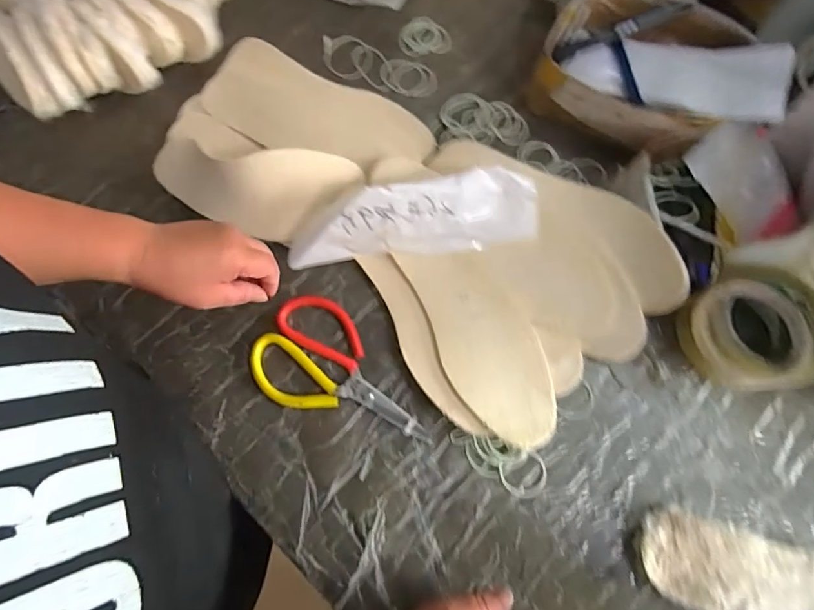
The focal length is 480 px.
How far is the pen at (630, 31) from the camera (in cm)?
52.1
